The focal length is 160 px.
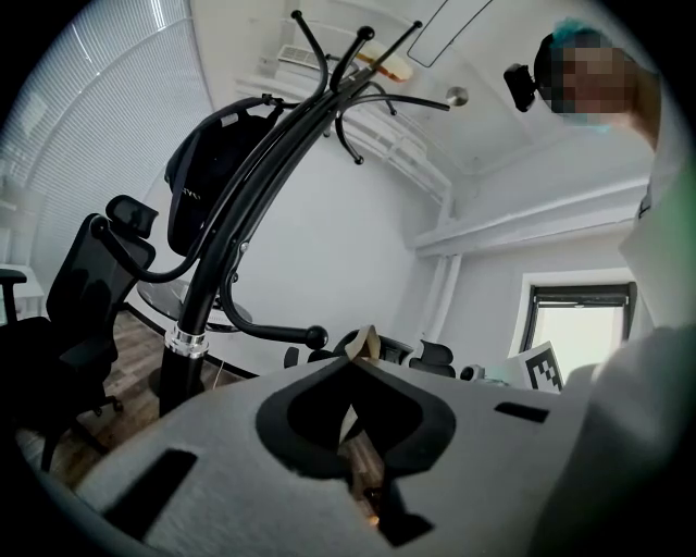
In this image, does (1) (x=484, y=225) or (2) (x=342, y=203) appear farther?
(2) (x=342, y=203)

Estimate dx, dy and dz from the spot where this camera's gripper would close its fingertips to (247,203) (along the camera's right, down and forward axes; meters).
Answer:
(-0.116, -0.131, 0.041)

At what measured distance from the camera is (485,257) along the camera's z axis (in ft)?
4.47

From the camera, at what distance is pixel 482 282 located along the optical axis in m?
1.31

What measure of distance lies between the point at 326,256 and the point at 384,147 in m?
1.39

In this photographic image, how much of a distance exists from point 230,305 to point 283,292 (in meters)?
1.45

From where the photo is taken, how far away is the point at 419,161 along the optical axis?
1510 mm

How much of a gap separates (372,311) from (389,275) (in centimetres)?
45.5

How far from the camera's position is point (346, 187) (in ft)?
5.74

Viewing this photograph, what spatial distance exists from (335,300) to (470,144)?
2.46 meters

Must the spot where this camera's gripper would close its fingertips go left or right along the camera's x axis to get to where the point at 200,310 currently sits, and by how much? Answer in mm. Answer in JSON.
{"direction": "left", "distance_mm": 162}

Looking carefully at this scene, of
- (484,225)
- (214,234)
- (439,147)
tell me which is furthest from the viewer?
(439,147)

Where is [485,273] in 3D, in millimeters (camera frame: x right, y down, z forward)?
(1313, -27, 1309)

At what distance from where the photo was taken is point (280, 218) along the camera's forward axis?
1521mm

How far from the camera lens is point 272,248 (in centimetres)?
148.3

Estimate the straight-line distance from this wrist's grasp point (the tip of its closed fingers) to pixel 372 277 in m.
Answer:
1.68

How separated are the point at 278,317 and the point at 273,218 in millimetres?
972

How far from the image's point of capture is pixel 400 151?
152.0 centimetres

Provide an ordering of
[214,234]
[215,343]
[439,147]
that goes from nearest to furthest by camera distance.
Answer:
[214,234]
[215,343]
[439,147]

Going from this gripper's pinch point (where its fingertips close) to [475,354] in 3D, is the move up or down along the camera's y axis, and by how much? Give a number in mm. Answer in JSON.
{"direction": "down", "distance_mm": 598}

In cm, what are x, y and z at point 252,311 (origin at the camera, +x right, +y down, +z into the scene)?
(-89.6, 33.1, 139.7)

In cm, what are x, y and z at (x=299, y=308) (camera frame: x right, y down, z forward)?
(-47.0, 30.8, 152.7)

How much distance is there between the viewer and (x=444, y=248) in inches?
62.09

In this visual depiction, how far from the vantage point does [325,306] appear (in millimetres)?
1603

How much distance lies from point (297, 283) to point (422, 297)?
1511 millimetres

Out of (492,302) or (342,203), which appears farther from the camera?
(342,203)

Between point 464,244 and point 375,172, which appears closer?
point 464,244
